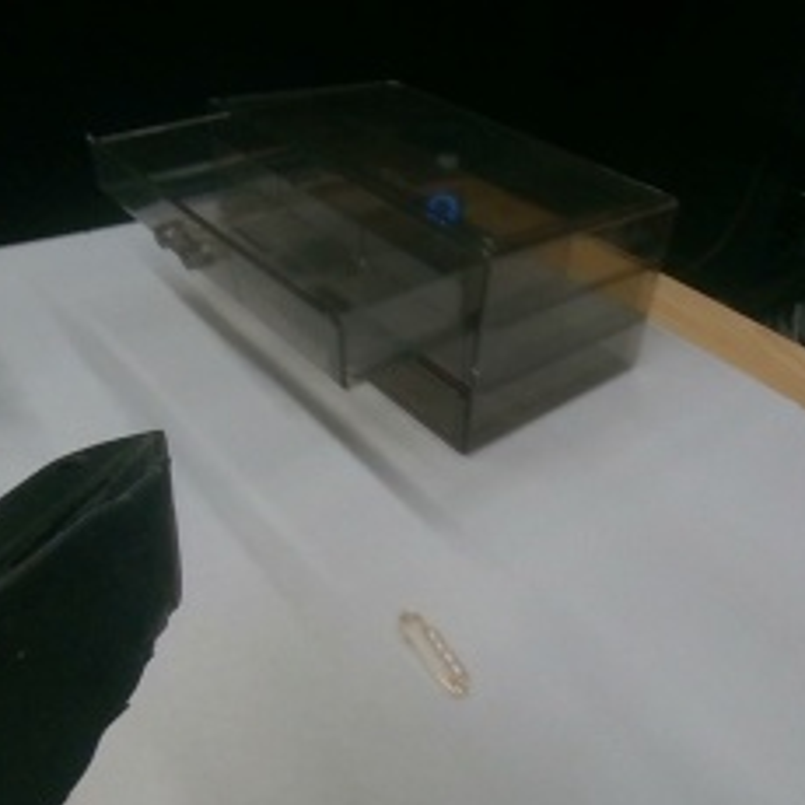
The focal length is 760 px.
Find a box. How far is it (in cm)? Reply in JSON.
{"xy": [456, 250], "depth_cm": 31.2}
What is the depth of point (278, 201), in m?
0.401
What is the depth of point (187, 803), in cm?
22.8
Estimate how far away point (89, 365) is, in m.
0.397
